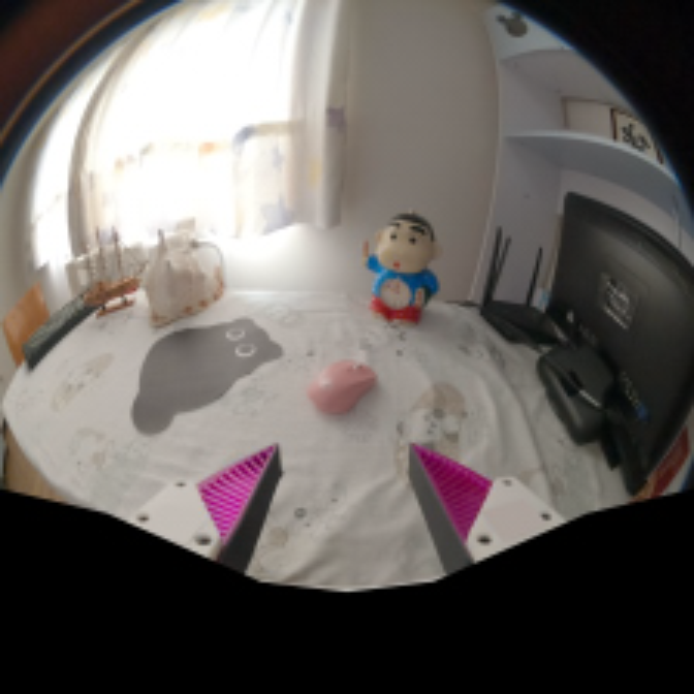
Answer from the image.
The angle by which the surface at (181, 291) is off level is 88 degrees.
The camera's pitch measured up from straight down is 54 degrees.
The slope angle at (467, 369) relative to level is 0 degrees.
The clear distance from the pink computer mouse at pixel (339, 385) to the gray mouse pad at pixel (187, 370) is 107 millimetres.
